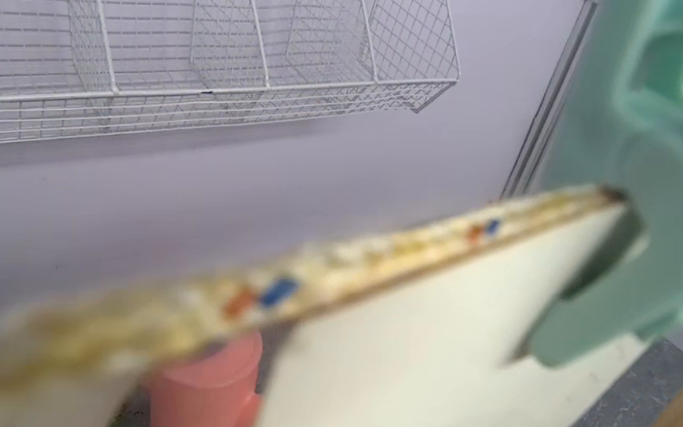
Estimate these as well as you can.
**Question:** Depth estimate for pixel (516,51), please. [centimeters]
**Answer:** Roughly 81.5cm.

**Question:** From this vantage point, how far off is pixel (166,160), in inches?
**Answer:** Roughly 23.1in.

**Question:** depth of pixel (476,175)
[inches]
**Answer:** Roughly 36.4in.

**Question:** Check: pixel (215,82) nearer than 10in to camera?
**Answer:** No.

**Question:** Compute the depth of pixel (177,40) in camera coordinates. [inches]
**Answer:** Roughly 20.4in.

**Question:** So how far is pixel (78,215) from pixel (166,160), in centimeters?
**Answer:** Roughly 11.0cm.

